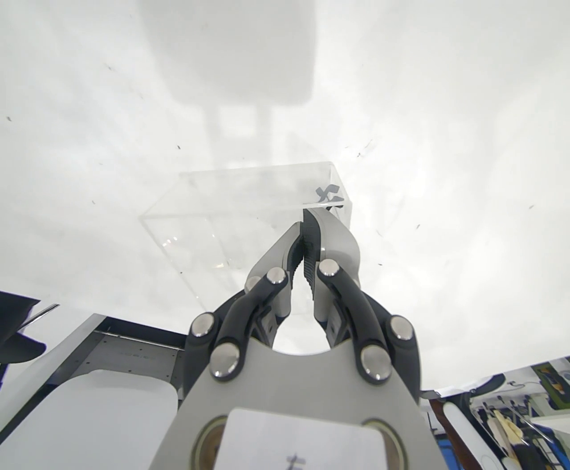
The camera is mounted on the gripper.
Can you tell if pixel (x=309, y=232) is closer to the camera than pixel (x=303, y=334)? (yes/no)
Yes.
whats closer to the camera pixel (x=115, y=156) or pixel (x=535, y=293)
pixel (x=115, y=156)
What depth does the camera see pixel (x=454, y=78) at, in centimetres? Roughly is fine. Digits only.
9
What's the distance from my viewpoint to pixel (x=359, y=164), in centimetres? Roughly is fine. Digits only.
12
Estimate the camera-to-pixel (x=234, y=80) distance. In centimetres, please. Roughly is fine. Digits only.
9
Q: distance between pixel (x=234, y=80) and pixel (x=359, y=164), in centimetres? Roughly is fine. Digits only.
8
